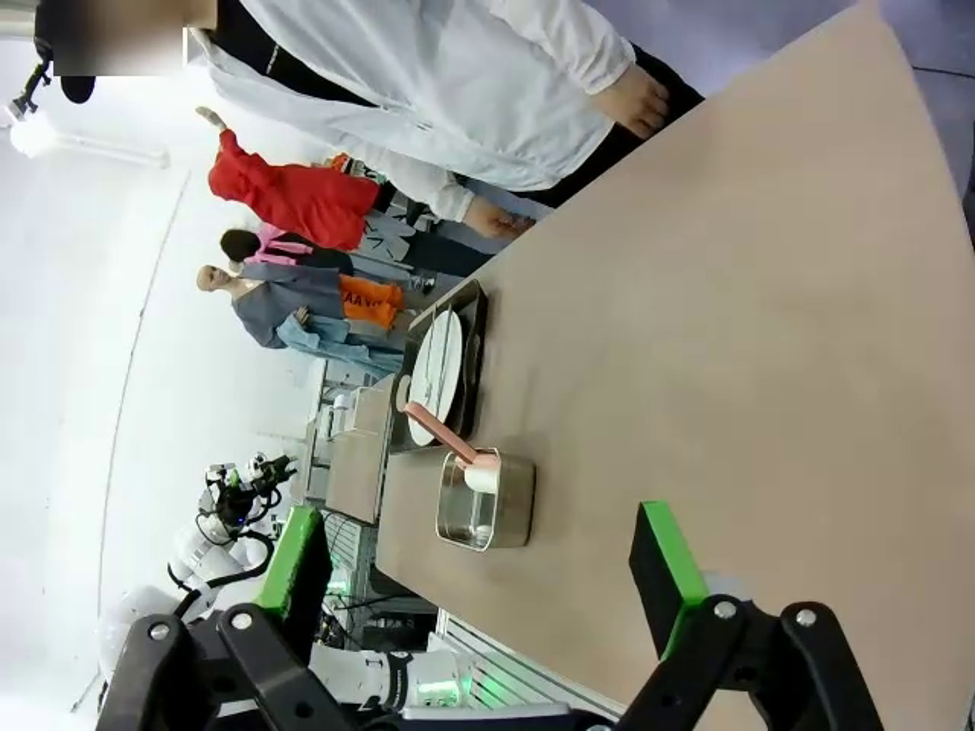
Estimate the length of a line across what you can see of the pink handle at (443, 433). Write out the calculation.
Actual span ≈ 11.0 cm
Opposite edges: (407, 403), (475, 460)
Span in the image = √((475 − 407)² + (460 − 403)²) = 89 px
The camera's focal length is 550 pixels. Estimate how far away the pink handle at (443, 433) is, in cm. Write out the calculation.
Depth = focal length × actual span / span in the image = 550 × 11.0 / 89 = 68.0 cm
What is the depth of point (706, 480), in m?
0.422
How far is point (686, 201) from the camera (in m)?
0.510
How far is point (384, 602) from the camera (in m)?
2.082
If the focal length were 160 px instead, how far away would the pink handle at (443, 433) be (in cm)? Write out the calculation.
Depth = focal length × actual span / span in the image = 160 × 11.0 / 89 = 19.8 cm
